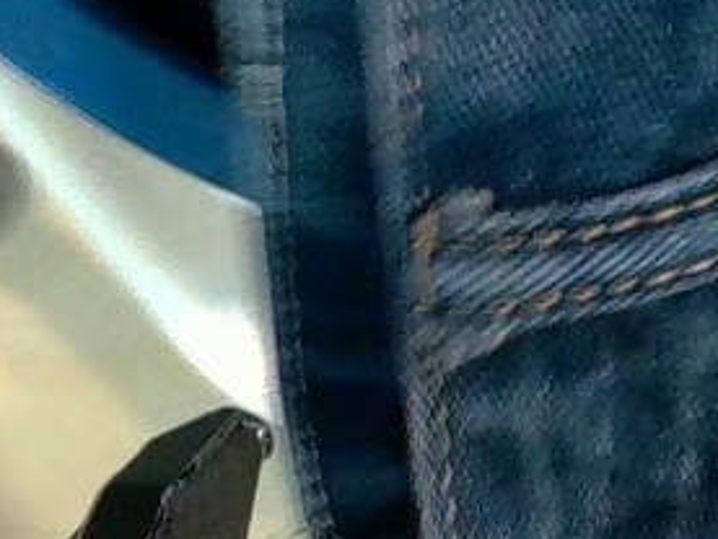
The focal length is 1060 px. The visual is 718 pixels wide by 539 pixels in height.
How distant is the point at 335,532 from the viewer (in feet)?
0.381

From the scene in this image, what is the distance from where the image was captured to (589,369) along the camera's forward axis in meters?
0.112

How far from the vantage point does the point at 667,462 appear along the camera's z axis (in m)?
0.119

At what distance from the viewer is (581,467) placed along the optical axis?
0.115m

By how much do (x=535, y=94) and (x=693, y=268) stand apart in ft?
0.085

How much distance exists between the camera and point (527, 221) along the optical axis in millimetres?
106

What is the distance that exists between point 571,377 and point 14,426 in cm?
69.6

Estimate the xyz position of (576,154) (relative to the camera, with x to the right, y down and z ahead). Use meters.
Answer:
(0.022, -0.012, 0.105)

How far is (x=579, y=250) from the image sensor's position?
106 millimetres

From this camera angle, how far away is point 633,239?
107mm

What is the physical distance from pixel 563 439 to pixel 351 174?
0.121ft

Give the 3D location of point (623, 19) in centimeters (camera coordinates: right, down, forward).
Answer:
(2.6, -2.5, 10.2)

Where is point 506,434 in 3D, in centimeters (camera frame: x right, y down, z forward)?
(1.6, 1.8, 11.1)

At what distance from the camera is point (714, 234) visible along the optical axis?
4.25 inches

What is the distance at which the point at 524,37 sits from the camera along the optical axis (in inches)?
3.99
